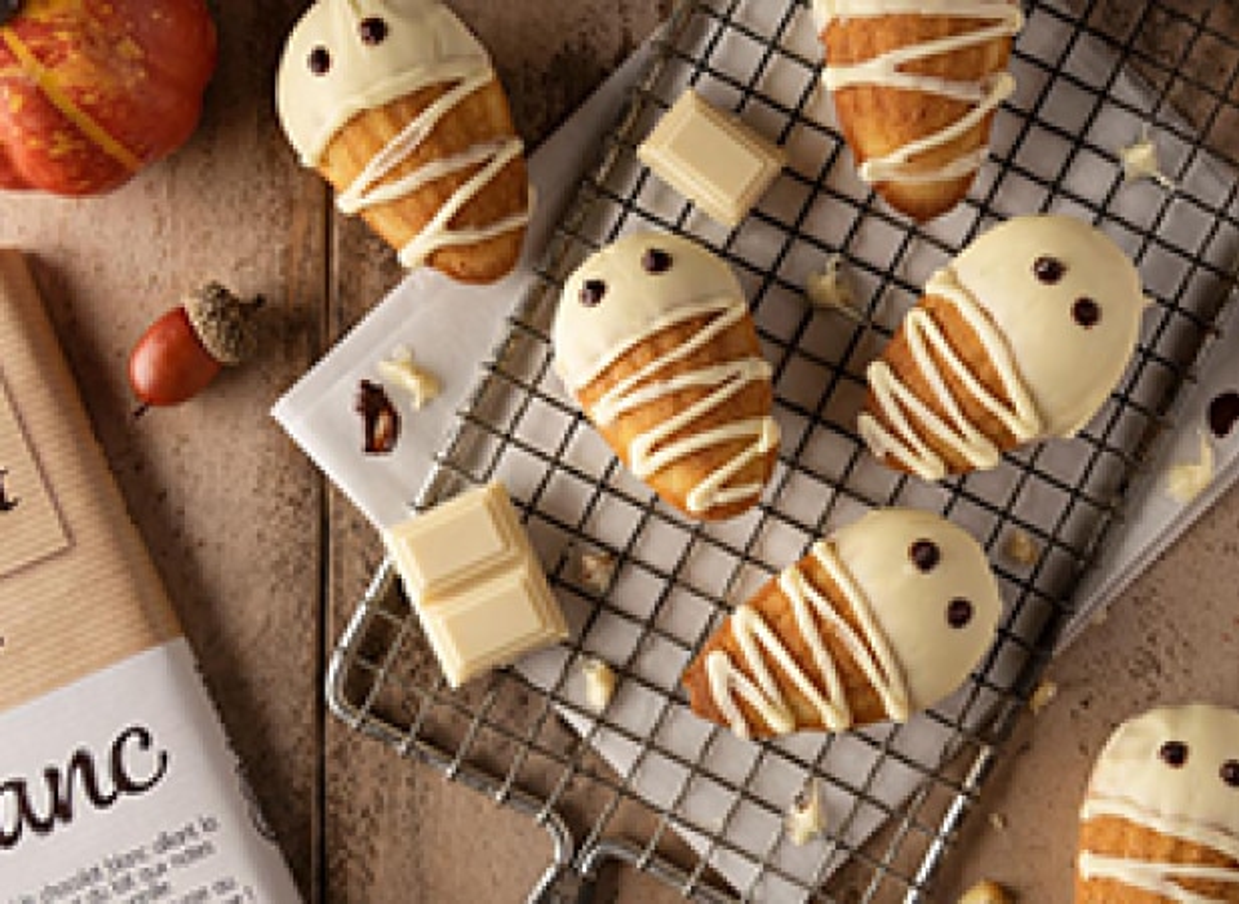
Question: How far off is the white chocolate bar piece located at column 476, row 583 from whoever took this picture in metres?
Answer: 0.551 m

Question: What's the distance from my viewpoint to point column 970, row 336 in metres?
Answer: 0.529 m

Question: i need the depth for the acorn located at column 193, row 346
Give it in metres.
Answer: 0.572 m

